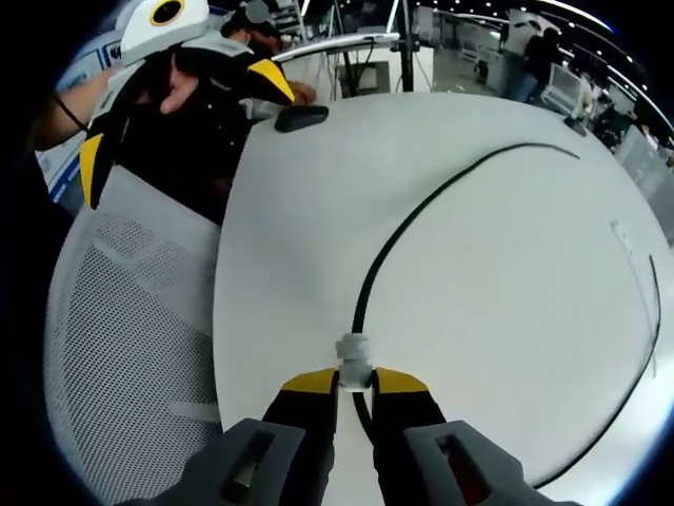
**i need the depth for the surface at 339,182
Tell me briefly.**
Looks like 9.6 inches.

**The surface at 472,149: more than 20 inches from the lens or not?**
no

**Which sits closer to the camera, the surface at 409,191 or the surface at 432,106, in this frame? Tell me briefly.**
Should be the surface at 409,191.

**From the surface at 488,140, how far is the surface at 248,246? Answer in a sentence.**
They're about 14.9 inches apart.

**Is the surface at 488,140 set back farther from the camera than the surface at 248,246?**
yes

